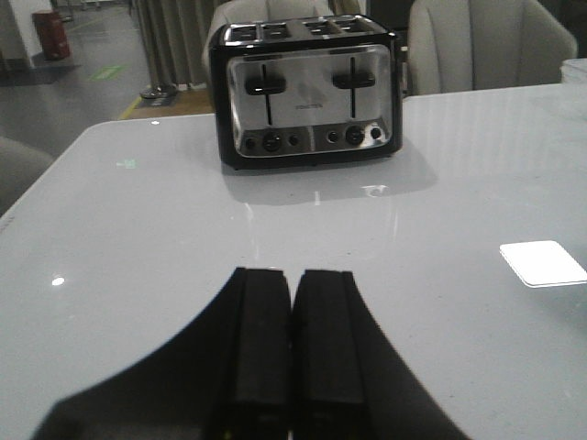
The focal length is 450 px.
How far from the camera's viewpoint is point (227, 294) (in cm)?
10.2

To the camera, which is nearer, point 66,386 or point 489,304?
point 66,386

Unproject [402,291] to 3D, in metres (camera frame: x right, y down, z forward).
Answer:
(0.096, 0.082, 0.402)

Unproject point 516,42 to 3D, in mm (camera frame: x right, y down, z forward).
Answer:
(665, -469, 1356)

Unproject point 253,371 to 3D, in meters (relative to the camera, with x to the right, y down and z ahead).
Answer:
(-0.007, 0.030, 0.079)

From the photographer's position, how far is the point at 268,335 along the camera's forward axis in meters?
0.09

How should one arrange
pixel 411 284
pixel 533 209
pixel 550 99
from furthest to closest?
pixel 550 99 > pixel 533 209 > pixel 411 284

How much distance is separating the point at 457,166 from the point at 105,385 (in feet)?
2.02

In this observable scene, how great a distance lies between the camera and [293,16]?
1.50 meters

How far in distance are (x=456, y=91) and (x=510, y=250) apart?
1.04 metres

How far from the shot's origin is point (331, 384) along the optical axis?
7.5 cm

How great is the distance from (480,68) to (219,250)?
1215 mm

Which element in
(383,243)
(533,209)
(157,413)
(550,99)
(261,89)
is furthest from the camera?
(550,99)

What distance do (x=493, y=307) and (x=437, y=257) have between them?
0.08 m

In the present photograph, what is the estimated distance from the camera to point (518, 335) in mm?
350

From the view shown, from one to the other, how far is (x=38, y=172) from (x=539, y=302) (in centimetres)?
71.5

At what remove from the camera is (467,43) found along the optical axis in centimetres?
138.5

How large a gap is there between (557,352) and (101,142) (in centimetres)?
73.3

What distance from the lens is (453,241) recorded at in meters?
0.46

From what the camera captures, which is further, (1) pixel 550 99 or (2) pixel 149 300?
(1) pixel 550 99

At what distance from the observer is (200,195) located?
59.3 centimetres

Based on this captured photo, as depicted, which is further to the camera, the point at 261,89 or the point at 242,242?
the point at 261,89

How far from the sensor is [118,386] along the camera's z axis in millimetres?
67
